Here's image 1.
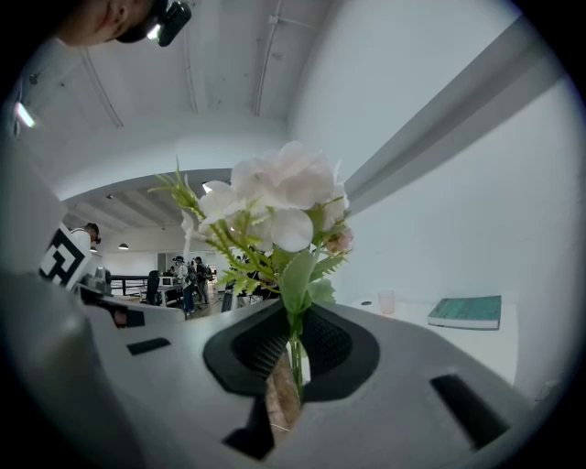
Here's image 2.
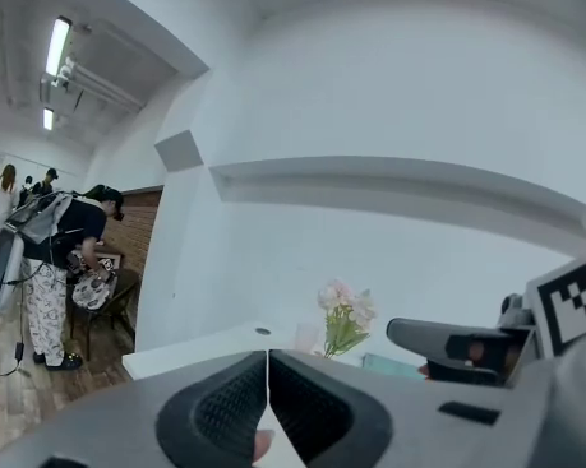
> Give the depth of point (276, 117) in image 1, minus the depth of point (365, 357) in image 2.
112 cm
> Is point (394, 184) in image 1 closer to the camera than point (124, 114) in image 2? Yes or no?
Yes
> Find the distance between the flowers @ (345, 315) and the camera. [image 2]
Approximately 34 cm
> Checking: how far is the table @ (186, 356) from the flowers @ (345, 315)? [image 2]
Approximately 42 cm
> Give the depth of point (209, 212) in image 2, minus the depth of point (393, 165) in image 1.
42 cm
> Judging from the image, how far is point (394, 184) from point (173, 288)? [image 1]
Approximately 461 cm
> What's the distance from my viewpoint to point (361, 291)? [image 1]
Approximately 89 cm
